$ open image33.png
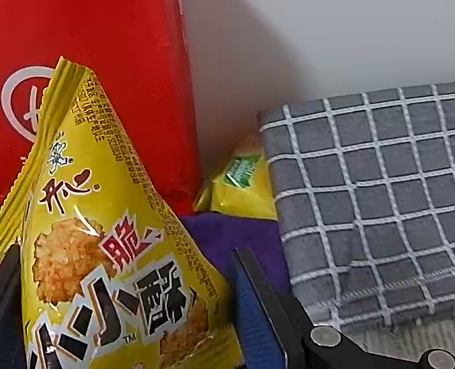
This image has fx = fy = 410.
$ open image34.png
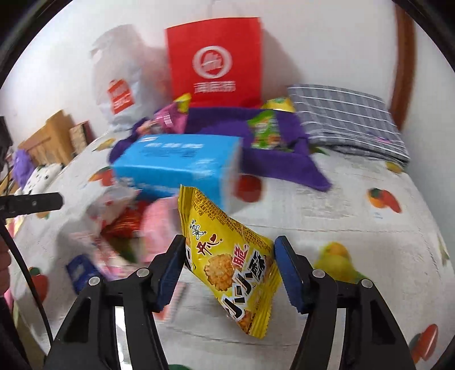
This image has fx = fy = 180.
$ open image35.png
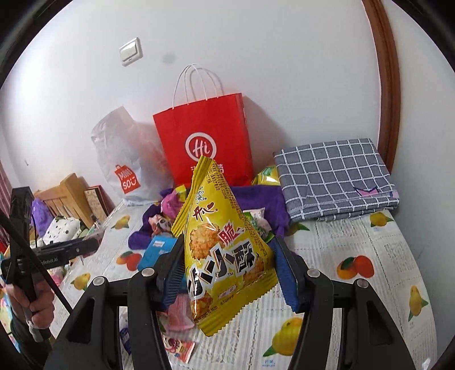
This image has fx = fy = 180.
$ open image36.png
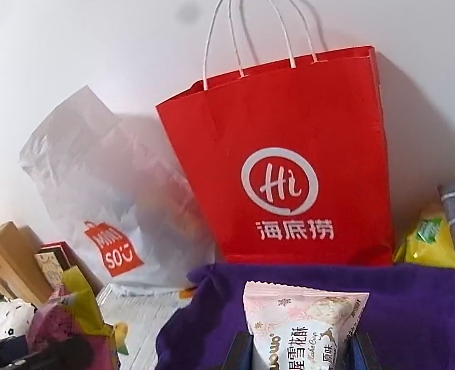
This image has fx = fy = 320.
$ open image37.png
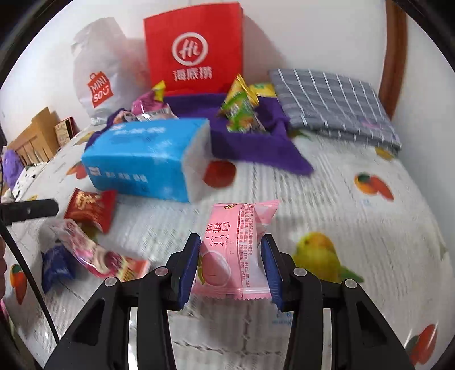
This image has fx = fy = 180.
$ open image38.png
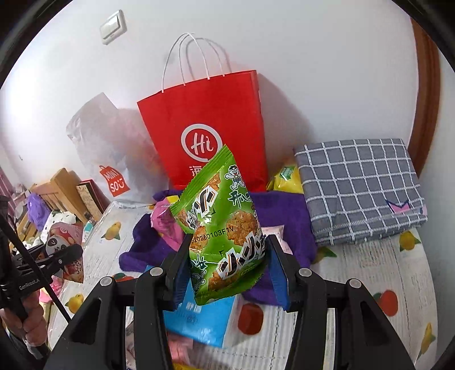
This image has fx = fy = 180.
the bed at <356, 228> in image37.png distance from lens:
6 inches
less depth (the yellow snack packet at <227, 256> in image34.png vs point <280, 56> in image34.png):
the yellow snack packet at <227, 256> in image34.png
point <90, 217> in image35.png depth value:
31 inches
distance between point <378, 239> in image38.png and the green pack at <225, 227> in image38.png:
14 inches
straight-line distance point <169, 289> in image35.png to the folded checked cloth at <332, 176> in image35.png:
18 inches
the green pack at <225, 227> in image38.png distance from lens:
4 inches
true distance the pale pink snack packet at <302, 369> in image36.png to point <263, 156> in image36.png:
10 inches
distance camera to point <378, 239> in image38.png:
10 inches
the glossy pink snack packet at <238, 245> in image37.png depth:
4 inches
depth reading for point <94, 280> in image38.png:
11 inches
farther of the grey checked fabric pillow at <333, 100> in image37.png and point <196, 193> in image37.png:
the grey checked fabric pillow at <333, 100> in image37.png
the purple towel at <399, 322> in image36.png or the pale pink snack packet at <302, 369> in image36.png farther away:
the purple towel
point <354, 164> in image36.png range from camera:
12 inches
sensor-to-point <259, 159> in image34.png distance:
9 inches
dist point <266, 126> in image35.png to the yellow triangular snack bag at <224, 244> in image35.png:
18 inches
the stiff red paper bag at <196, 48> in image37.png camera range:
11 inches
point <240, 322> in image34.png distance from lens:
3 inches
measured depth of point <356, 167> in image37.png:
9 inches
